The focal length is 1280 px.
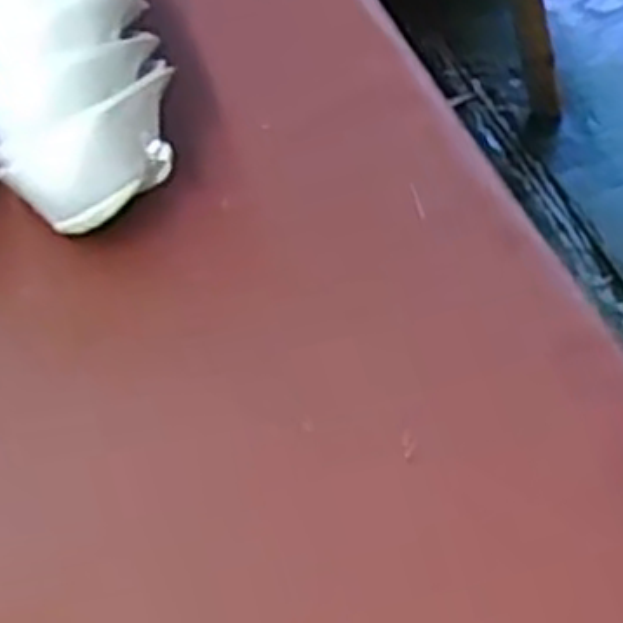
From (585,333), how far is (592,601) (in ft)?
0.53

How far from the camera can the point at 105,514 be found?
71.3 centimetres

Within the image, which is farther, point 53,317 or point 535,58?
point 535,58

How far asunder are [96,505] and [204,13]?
1.276 feet

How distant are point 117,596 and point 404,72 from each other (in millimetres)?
402

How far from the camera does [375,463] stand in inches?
28.35

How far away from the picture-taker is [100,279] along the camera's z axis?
2.623 feet

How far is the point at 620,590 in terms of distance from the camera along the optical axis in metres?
0.65

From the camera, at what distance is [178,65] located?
88.7 centimetres

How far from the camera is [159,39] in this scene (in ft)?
2.96

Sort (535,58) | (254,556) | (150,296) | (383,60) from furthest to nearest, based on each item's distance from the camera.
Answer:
(535,58), (383,60), (150,296), (254,556)

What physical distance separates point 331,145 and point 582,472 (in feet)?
0.94

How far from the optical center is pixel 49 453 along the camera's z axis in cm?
73.4

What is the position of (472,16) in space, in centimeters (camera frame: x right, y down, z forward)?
(23.8, -43.9, 187.4)

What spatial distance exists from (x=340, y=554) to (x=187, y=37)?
404 mm

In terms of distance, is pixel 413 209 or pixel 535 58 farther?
pixel 535 58

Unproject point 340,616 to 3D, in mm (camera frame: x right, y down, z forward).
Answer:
(16, 158, 677)

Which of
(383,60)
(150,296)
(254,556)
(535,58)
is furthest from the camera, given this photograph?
(535,58)

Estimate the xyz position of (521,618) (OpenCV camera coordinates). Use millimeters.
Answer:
(108, 158, 660)

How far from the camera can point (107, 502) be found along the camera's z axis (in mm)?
716

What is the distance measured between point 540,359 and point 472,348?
40 mm

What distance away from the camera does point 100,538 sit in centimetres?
70.6

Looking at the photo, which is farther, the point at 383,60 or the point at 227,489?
the point at 383,60
